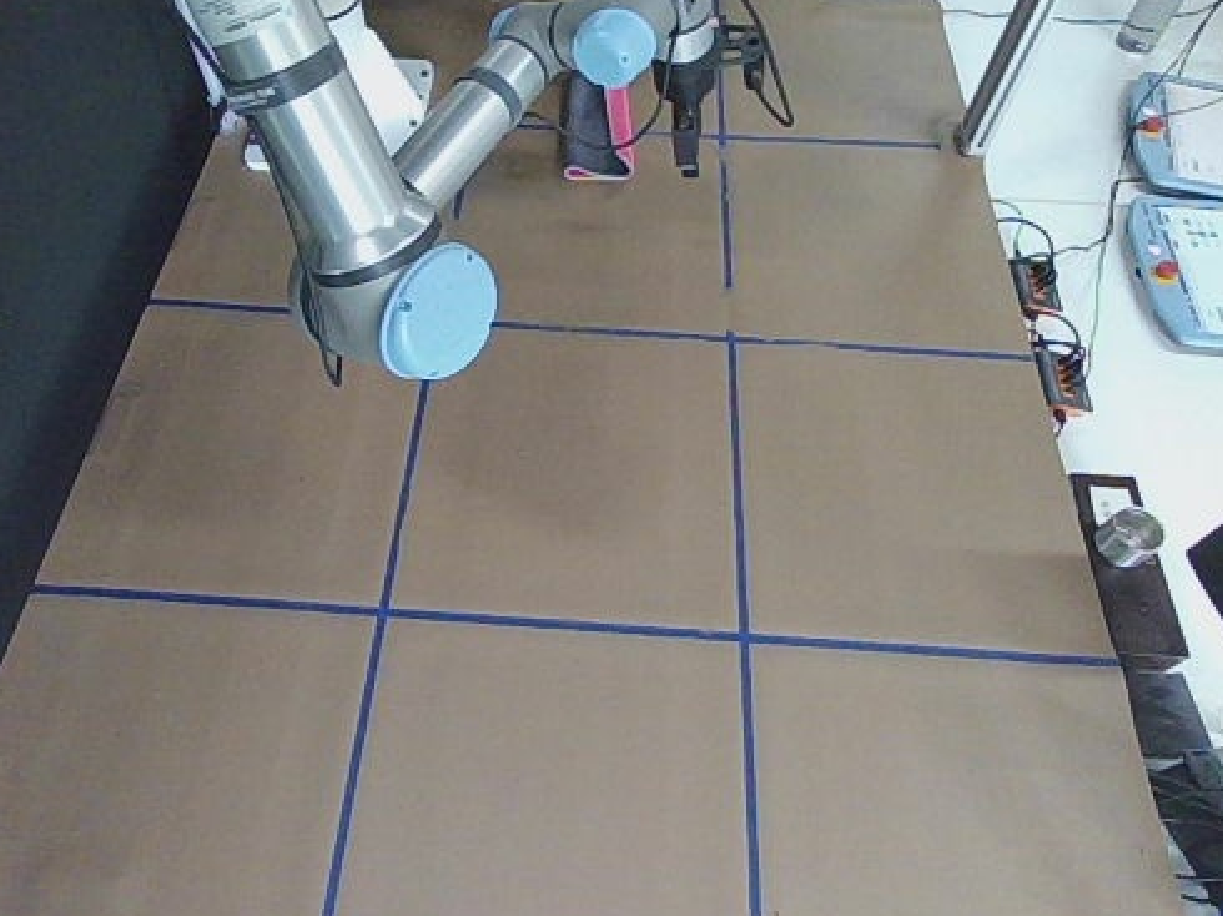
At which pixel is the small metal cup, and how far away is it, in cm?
(1121, 537), 108.3 cm
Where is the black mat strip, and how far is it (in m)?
(1146, 627), 1.052 m
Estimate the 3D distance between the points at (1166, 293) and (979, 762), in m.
0.824
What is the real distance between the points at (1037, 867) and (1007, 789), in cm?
6.8
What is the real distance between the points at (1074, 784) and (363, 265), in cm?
85.8
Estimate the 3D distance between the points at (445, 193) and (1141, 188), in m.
1.246
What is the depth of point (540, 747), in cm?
94.4
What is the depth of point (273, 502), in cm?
110.0
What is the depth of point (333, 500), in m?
1.101
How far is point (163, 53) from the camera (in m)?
1.423
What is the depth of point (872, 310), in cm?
126.7
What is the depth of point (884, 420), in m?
1.166
